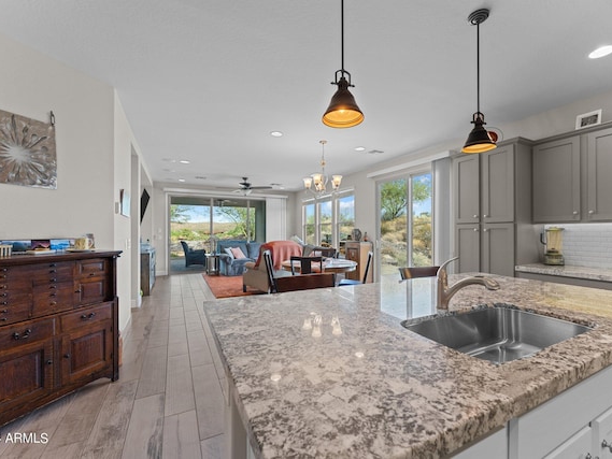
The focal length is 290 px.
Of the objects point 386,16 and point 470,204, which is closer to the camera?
point 386,16

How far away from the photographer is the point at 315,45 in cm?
216

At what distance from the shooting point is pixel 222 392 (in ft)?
7.14

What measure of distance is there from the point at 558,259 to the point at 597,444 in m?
2.95

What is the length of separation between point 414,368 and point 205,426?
167cm

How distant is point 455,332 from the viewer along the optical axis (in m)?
1.25

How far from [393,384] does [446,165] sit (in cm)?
448

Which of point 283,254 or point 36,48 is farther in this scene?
point 283,254

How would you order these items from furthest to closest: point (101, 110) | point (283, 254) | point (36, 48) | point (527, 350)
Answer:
1. point (283, 254)
2. point (101, 110)
3. point (36, 48)
4. point (527, 350)

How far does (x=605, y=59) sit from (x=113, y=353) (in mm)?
4581

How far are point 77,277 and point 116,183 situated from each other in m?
1.20

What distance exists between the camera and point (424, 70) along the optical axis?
2451mm

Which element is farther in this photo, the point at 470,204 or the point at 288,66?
the point at 470,204

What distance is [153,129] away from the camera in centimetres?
401

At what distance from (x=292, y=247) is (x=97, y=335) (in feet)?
13.1

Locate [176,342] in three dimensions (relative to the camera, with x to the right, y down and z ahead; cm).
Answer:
(-138, 122, 318)

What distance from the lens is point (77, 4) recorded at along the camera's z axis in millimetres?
1822

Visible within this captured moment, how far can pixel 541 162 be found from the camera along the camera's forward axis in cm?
311

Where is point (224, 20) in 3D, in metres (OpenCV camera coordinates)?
(-0.54, -1.38, 1.94)

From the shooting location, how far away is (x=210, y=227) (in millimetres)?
9041

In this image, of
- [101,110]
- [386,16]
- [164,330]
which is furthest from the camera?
[164,330]

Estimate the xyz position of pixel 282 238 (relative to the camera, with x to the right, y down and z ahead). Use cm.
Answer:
(-80, 29, 1007)

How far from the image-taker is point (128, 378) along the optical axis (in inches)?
94.5
